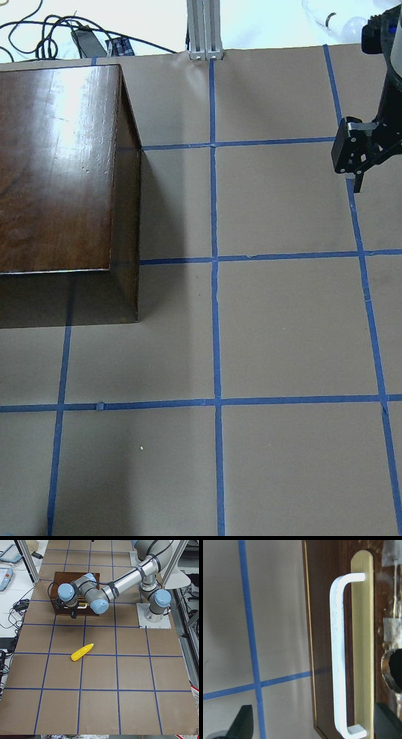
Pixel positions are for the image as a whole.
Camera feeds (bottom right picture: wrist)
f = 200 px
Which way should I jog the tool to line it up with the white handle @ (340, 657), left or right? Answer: To bring the tool in line with the white handle @ (340, 657), nudge it right.
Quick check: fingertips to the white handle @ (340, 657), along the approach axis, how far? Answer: The remaining forward travel before the fingers are even with the white handle @ (340, 657) is 32 millimetres.
